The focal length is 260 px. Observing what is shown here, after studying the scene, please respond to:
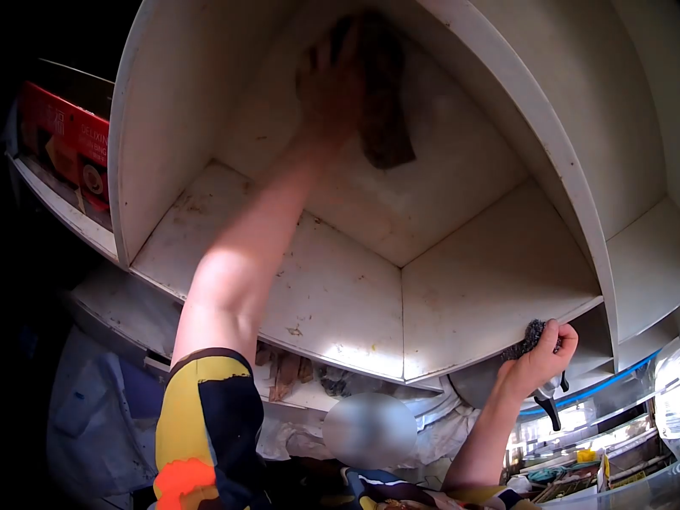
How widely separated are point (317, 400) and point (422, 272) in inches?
18.65

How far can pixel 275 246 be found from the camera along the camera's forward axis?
258 millimetres

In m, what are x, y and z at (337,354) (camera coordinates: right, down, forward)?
(-0.006, 0.149, 0.374)

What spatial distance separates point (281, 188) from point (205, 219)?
0.18m

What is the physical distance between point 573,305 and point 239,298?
371 mm

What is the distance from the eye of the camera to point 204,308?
0.20 meters

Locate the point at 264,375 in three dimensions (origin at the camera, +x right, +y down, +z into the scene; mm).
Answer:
(-209, 313, 623)

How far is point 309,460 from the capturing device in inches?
13.59

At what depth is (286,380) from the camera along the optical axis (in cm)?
62.1

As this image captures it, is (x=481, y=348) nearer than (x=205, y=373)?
No

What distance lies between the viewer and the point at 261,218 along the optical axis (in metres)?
0.24

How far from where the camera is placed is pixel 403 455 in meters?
0.62

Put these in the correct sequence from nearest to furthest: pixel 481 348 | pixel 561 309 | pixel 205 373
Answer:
pixel 205 373 → pixel 561 309 → pixel 481 348

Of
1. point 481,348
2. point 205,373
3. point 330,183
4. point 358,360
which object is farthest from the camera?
point 330,183

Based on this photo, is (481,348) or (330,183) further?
(330,183)

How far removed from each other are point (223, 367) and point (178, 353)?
4.6 centimetres

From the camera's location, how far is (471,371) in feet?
1.30

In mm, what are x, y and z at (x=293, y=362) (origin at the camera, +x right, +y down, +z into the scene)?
(-132, 284, 654)

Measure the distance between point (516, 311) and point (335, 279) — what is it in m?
0.30

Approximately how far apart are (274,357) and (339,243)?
37.4cm

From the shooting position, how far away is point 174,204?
0.34 m

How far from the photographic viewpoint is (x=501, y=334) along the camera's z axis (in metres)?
0.30
